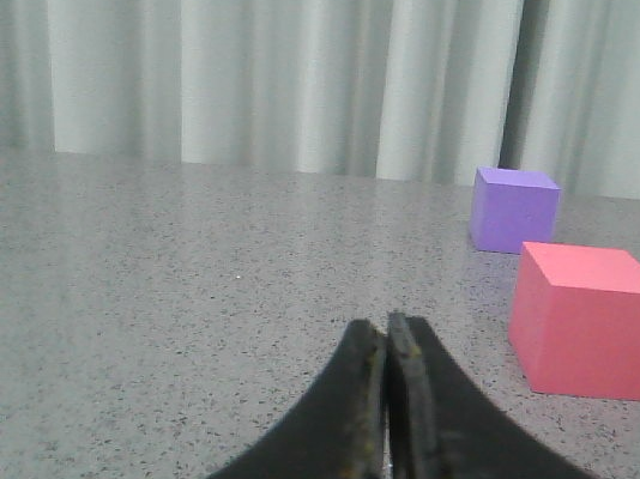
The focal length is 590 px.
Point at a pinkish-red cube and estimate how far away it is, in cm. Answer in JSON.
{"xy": [590, 309], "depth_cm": 28.6}
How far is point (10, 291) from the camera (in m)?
0.36
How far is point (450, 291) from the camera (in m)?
0.41
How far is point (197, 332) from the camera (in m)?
0.33
